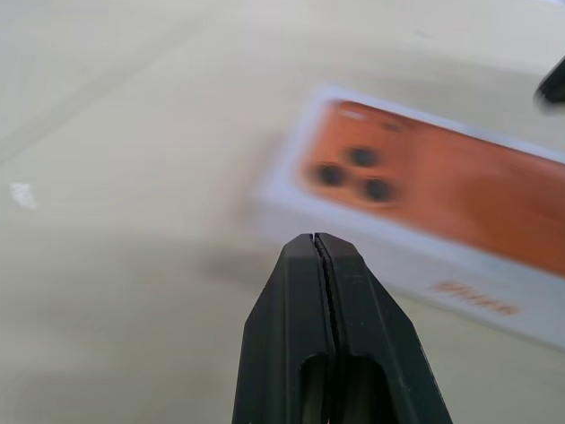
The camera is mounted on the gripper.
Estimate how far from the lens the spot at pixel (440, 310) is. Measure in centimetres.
12.0 centimetres

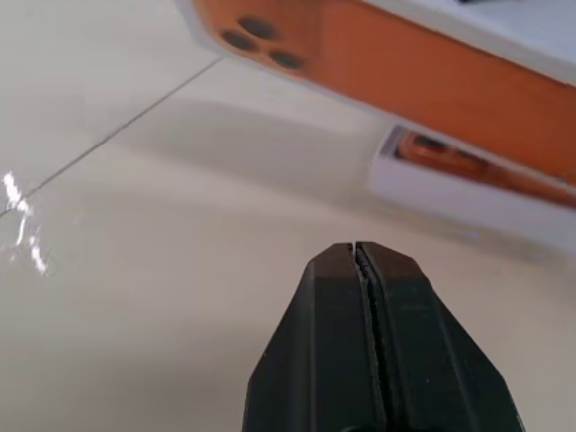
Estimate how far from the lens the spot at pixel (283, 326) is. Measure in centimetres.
7.4 centimetres

